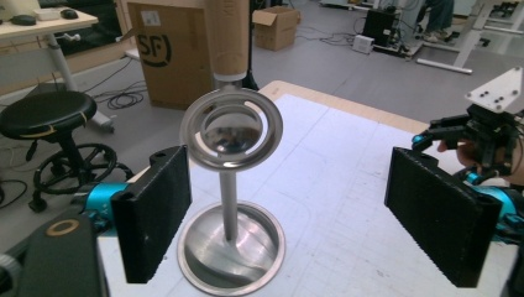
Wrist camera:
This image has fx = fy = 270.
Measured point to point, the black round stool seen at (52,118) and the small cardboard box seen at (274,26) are 2316mm apart.
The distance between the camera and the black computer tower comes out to 2904mm.
